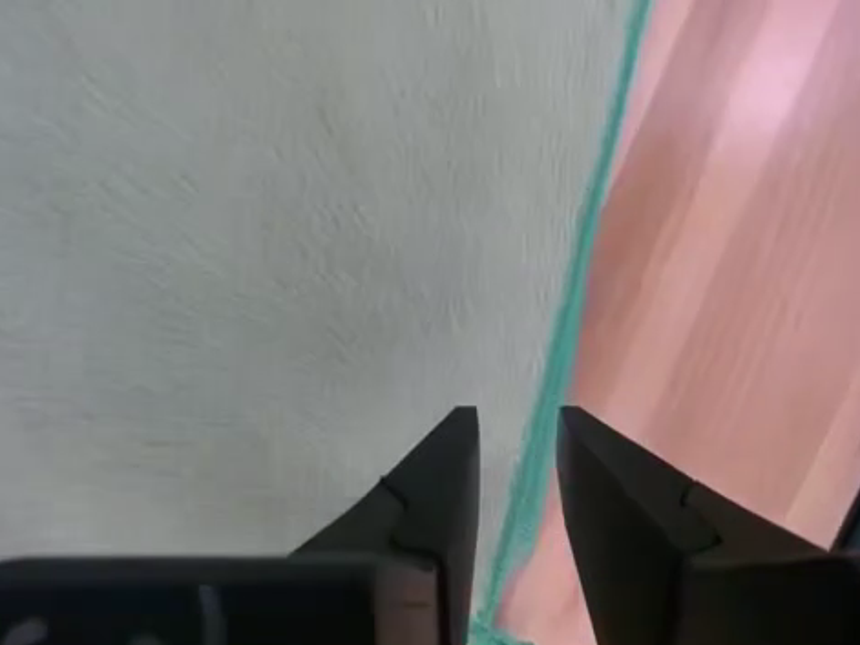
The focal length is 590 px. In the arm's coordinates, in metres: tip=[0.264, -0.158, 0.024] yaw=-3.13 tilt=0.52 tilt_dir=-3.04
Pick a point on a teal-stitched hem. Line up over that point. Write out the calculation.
Teal-stitched hem: pixel (581, 274)
Spot straight below the gripper: (446, 384)
Offset right in the image ≈ 0.037 m
Offset up in the image ≈ 0.022 m
Image right, in the arm's axes = (cos(yaw), sin(yaw)) = (cos(-3.13), sin(-3.13)) = (-1.000, -0.012)
Image up, in the arm's axes = (-sin(yaw), cos(yaw)) = (0.012, -1.000)
Move = offset right × image right + offset up × image up = 0.037 × (-1.000, -0.012) + 0.022 × (0.012, -1.000) = (-0.037, -0.022) m
Goal = tip + move = (0.264, -0.158) + (-0.037, -0.022) = (0.227, -0.180) m
Length of the move = √((-0.037)² + (-0.022)²) = 0.043 m
Lined up before the move (within 0.02 m)? 0.043 ≥ 0.02, so no
